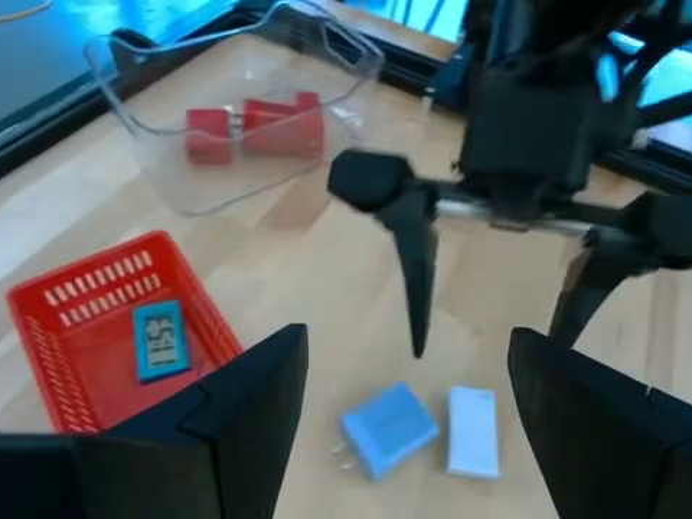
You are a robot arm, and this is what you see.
distance camera to the pale-blue rectangle near 388,427 (m): 0.319
depth diff pixel 250,160 - the white rectangle near 473,431 (m): 0.182
farther object (pixel 206,69 | pixel 340,319): pixel 206,69
